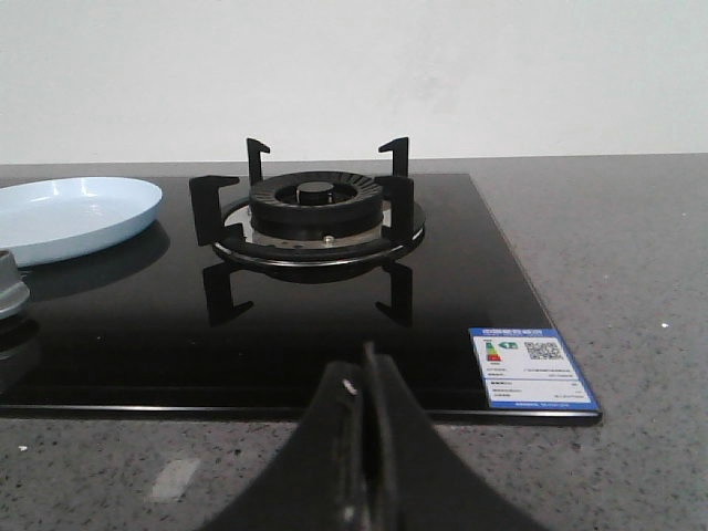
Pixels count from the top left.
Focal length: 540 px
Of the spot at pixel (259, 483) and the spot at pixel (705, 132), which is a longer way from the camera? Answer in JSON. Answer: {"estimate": "spot at pixel (705, 132)"}
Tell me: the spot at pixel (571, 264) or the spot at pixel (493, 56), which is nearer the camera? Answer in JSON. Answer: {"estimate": "spot at pixel (571, 264)"}
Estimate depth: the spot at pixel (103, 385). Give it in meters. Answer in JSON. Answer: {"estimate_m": 0.260}
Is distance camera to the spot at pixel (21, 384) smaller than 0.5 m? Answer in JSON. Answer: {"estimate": true}
